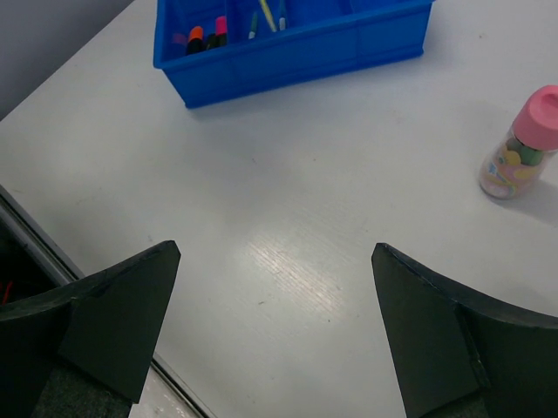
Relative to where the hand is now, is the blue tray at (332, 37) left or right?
The lateral correction needed for the blue tray at (332, 37) is to the right.

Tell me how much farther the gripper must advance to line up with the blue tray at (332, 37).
Measured along the approach axis, the fingertips are short of the blue tray at (332, 37) by 0.337 metres.

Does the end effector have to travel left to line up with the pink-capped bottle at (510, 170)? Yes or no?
no

